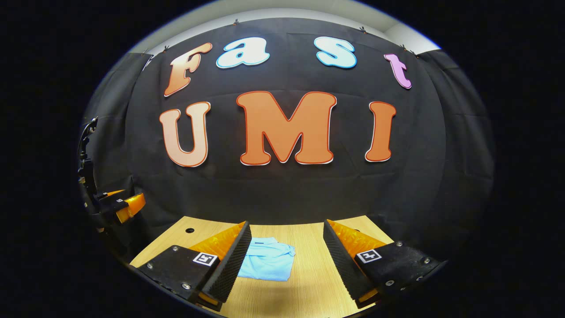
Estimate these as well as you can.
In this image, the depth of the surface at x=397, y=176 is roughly 59.0 cm.
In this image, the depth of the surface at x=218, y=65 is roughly 40.6 cm.
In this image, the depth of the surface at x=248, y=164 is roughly 54.5 cm.
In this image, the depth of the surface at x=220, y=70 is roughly 41.6 cm.
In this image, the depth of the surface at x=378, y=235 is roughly 46.1 cm.
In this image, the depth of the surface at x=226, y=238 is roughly 10.2 cm.
